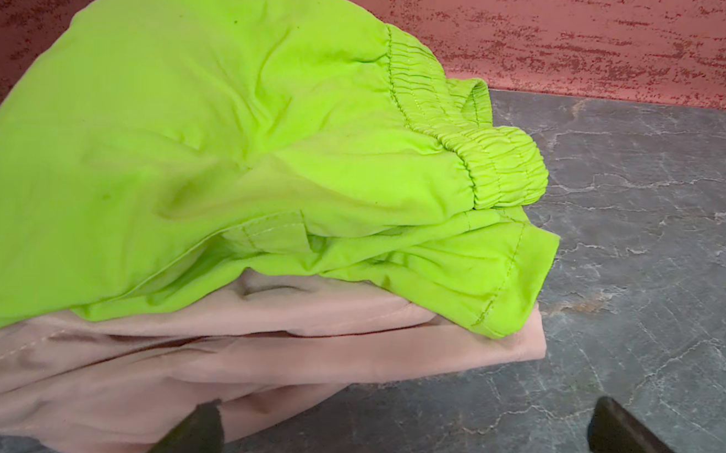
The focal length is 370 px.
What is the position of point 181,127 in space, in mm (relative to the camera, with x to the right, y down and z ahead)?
(-89, -47, 196)

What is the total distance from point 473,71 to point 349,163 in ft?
1.005

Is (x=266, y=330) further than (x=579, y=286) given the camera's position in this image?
No

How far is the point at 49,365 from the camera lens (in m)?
0.162

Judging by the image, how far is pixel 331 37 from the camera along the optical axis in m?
0.252

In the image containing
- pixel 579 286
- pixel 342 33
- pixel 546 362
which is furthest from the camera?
pixel 342 33

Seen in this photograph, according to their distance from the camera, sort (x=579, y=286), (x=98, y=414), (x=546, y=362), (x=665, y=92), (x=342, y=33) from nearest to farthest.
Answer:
(x=98, y=414) → (x=546, y=362) → (x=579, y=286) → (x=342, y=33) → (x=665, y=92)

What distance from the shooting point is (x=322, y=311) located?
17.2 cm

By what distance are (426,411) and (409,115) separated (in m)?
0.156

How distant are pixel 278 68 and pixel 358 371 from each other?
188 millimetres

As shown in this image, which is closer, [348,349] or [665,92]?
[348,349]

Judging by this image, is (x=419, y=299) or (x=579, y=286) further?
(x=579, y=286)

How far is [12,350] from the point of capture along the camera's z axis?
6.43 inches

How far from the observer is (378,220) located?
16.5 cm

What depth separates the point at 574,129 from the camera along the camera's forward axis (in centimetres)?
33.8

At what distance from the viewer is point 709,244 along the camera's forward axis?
0.244 metres

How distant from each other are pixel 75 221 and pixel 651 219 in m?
0.345

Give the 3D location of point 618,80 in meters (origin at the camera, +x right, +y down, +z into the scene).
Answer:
(0.298, -0.159, 0.394)

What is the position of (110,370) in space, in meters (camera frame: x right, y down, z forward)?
(-0.098, 0.052, 0.161)

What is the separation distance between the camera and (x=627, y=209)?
0.879 feet

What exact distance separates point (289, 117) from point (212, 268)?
0.353 feet

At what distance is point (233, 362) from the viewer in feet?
0.537

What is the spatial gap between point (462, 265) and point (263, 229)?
3.71 inches
